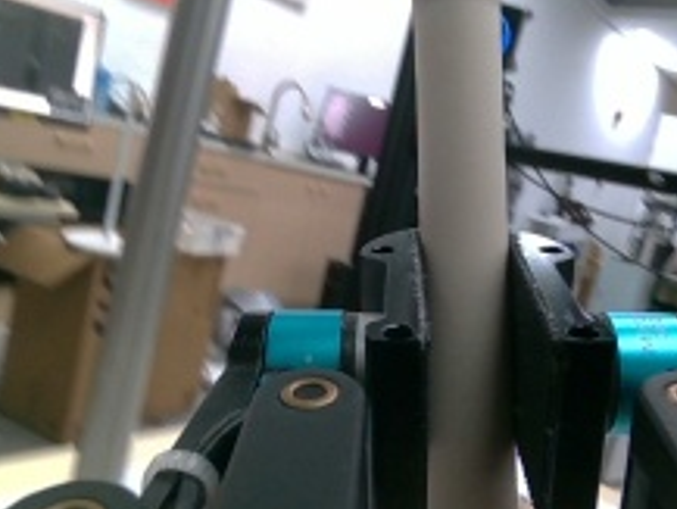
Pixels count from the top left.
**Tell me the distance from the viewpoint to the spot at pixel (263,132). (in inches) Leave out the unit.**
137.0

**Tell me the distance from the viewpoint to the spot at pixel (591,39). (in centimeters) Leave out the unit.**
548.5

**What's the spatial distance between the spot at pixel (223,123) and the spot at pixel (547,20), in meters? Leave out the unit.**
3.028

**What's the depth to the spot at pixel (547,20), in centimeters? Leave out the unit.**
502.9

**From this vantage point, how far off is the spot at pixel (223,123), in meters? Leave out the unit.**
3.206

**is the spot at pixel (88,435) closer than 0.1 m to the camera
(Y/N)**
N

